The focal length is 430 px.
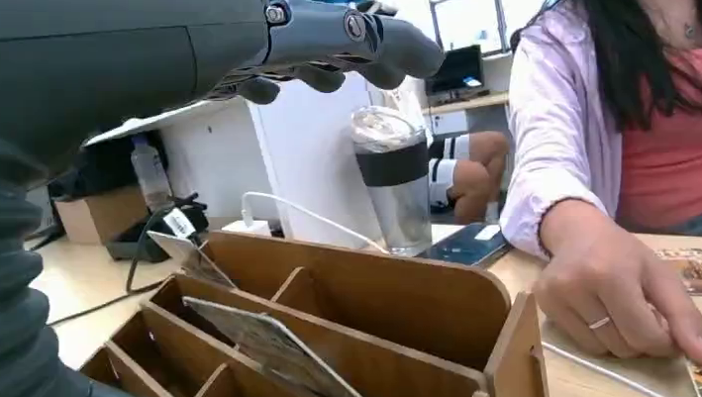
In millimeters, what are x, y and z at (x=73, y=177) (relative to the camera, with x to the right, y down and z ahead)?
(-623, -47, 918)

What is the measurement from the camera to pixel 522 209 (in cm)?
42.6

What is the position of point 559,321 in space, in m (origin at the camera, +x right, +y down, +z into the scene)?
(0.141, 0.083, 0.294)

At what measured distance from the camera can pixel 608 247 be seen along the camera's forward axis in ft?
0.962

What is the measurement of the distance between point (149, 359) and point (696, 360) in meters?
0.298

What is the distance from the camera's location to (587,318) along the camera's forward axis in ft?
0.902

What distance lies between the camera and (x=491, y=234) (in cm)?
48.5

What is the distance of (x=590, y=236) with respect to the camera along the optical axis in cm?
31.4

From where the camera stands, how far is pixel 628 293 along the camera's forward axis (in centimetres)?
25.8

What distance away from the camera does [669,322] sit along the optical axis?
0.253 metres

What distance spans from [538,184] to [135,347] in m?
0.382

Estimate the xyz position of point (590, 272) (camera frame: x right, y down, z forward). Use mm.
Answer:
(151, 47, 274)

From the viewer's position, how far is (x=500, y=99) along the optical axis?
102.66 inches

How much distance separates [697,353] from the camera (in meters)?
0.237
